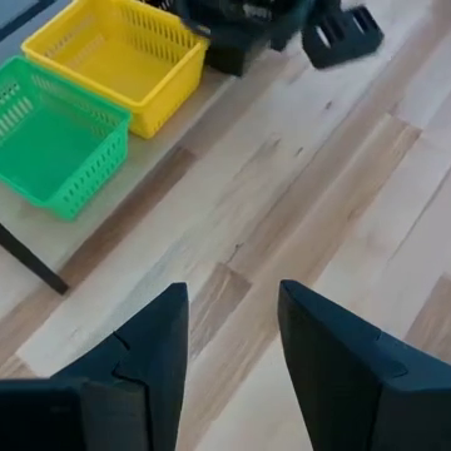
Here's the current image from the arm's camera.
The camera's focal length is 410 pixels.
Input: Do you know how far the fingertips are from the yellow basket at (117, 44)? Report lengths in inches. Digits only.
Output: 16.9
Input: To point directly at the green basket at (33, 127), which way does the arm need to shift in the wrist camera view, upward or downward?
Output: up
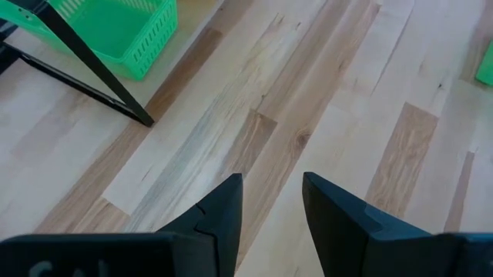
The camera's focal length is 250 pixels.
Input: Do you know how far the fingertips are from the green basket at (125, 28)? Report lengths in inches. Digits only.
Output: 12.9
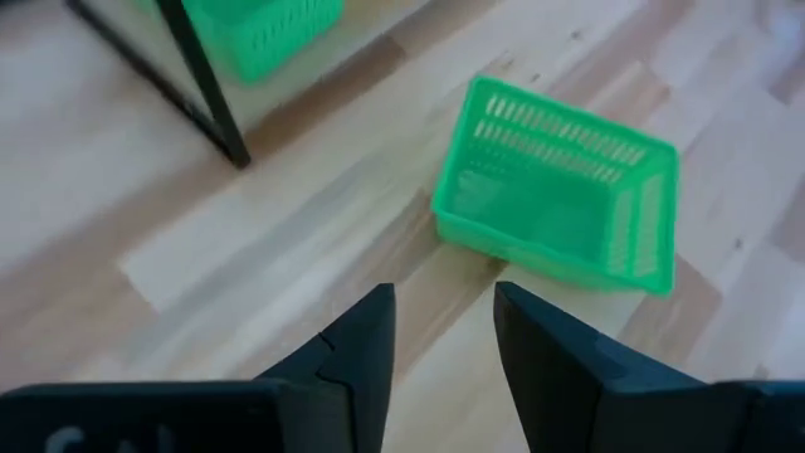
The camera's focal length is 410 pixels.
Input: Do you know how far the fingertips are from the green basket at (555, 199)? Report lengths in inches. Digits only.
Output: 9.4
